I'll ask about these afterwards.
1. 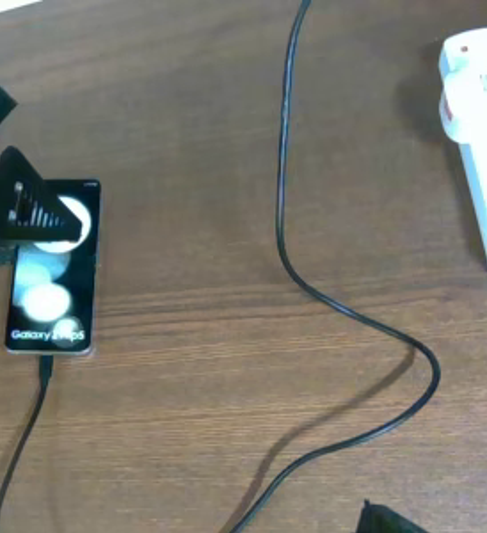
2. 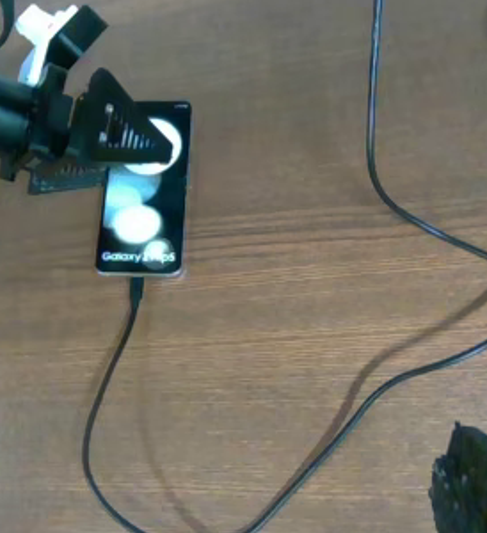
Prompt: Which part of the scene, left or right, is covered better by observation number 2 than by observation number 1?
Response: Left

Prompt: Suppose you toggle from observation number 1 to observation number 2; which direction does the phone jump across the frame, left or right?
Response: Right

